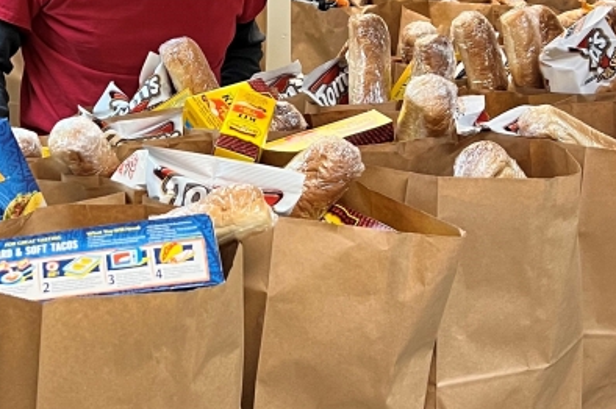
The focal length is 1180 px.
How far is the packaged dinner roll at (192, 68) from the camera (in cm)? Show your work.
Edge pixels: (174, 38), (200, 93)
Physical size ~ 9.1 cm
Apparent size = sqrt((200 - 174)**2 + (93 - 38)**2) = 61 px
Depth = focal length * physical size / apparent size = 1180 * 9.1 / 61 = 176.0 cm
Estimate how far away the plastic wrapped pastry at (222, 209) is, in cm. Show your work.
Edge pixels: (151, 217), (275, 220)
Physical size ~ 11.1 cm
Apparent size = sqrt((275 - 151)**2 + (220 - 217)**2) = 124 px
Depth = focal length * physical size / apparent size = 1180 * 11.1 / 124 = 105.6 cm
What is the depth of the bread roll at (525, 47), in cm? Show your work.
Edge pixels: (516, 7), (533, 89)
Physical size ~ 13.1 cm
Apparent size = sqrt((533 - 516)**2 + (89 - 7)**2) = 84 px
Depth = focal length * physical size / apparent size = 1180 * 13.1 / 84 = 184.0 cm
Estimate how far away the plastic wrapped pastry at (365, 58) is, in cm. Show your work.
Edge pixels: (365, 12), (372, 105)
Physical size ~ 14.2 cm
Apparent size = sqrt((372 - 365)**2 + (105 - 12)**2) = 93 px
Depth = focal length * physical size / apparent size = 1180 * 14.2 / 93 = 180.2 cm
